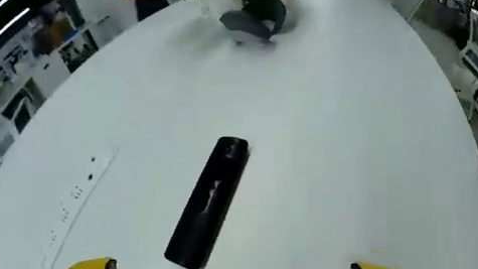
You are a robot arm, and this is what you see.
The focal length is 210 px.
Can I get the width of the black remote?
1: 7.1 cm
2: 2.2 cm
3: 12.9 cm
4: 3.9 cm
4
